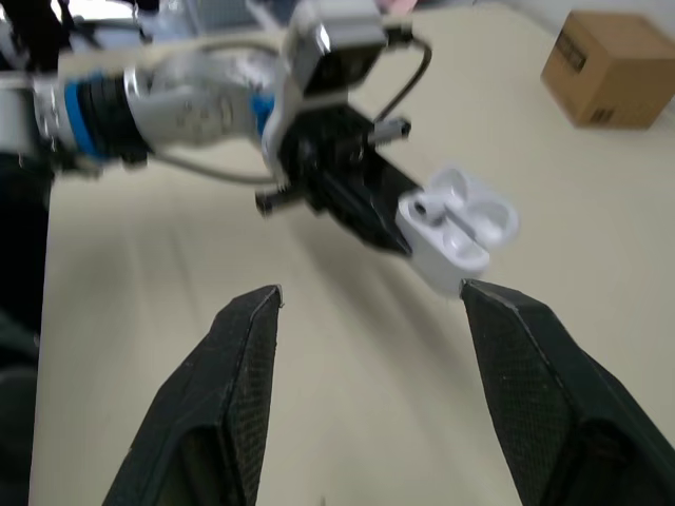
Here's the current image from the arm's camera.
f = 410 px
I'm trying to figure out if the case @ (459, 227) or the spot at (520, 424) is closer to the camera. Which? -> spot at (520, 424)
I'm trying to figure out if the spot at (79, 135) or the spot at (332, 187) is closer to the camera. Which? -> spot at (332, 187)
I'm trying to figure out if the spot at (412, 215) or the spot at (398, 308) is closer to the camera. Which? -> spot at (412, 215)
I'm trying to figure out if the spot at (142, 130) or the spot at (346, 295) is closer to the camera. Which? -> spot at (142, 130)
What's the length of the vector from the case @ (459, 227) to the spot at (346, 295)? Measure in centimeters. Digits only. -> 15.2
